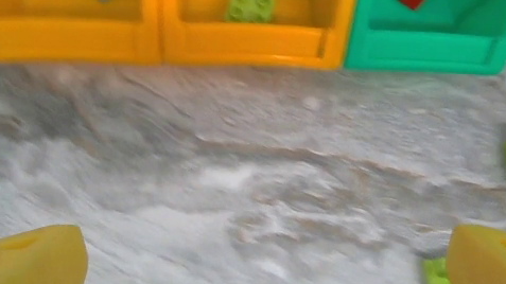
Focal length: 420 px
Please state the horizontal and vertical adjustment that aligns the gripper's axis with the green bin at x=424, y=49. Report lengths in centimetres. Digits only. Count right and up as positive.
11.0, -2.5

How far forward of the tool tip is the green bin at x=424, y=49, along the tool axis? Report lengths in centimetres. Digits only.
20.3

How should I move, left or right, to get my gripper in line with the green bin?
right

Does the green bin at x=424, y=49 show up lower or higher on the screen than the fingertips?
higher

